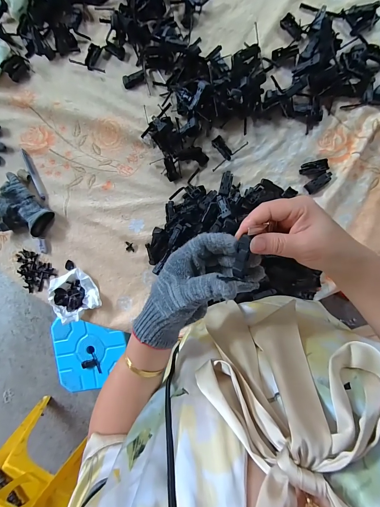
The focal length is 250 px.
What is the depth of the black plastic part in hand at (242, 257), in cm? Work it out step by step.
Edge pixels: (246, 234), (238, 278)
Actual size ≈ 4.3 cm
Size in pixels = √((246 - 238)² + (278 - 234)²) = 45 px
Depth = focal length × actual size / size in pixels = 250 × 4.3 / 45 = 23.9 cm
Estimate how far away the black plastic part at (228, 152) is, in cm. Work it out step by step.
Edge pixels: (213, 171), (245, 142)
Actual size ≈ 8.2 cm
Size in pixels = √((245 - 213)² + (171 - 142)²) = 43 px
Depth = focal length × actual size / size in pixels = 250 × 8.2 / 43 = 47.7 cm
